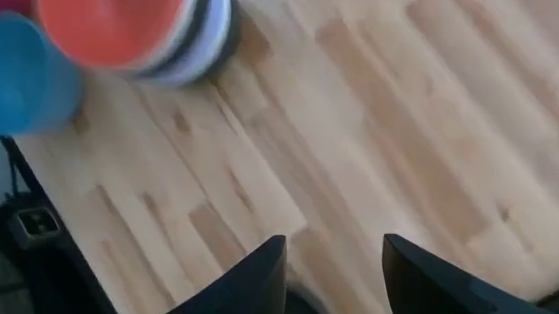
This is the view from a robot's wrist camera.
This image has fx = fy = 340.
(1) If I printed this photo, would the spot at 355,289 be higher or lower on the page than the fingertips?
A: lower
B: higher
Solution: A
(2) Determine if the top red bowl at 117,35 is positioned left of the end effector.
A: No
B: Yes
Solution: B
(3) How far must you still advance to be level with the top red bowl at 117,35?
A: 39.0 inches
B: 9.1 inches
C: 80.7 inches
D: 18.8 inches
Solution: B
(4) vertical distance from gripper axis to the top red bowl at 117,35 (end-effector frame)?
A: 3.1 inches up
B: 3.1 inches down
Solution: A
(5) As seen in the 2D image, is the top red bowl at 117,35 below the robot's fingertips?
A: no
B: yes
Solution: A
